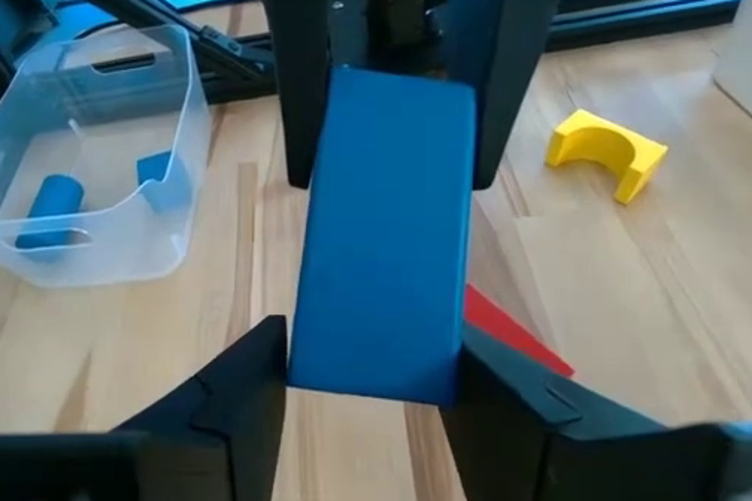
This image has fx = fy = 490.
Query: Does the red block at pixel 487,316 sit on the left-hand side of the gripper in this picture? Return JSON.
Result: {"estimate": false}
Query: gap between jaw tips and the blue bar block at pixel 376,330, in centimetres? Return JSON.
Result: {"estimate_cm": 2.4}
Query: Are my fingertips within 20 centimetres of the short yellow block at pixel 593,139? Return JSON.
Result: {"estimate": false}
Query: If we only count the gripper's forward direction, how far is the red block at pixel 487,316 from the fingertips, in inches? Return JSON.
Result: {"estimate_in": 5.6}
